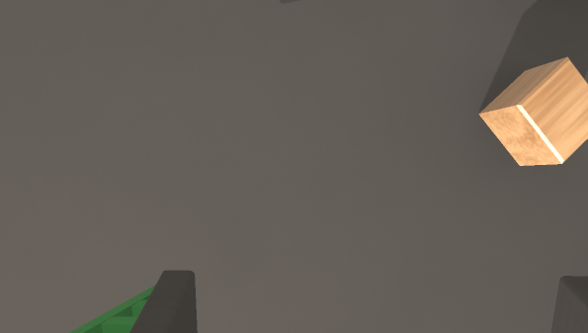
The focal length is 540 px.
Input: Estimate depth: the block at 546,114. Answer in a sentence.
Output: The block at 546,114 is at a depth of 17.0 centimeters.
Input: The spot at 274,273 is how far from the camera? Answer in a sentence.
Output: The spot at 274,273 lies at roughly 17.8 centimeters from the camera.
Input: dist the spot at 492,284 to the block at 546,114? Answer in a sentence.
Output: distance from the spot at 492,284 to the block at 546,114 is roughly 6.4 centimeters
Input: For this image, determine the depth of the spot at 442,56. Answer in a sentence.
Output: The scene depth at the spot at 442,56 is 19.1 centimeters.
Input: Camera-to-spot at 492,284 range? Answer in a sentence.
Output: The scene depth at the spot at 492,284 is 19.2 centimeters.
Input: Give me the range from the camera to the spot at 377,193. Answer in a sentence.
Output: The camera is separated from the spot at 377,193 by 18.5 centimeters.
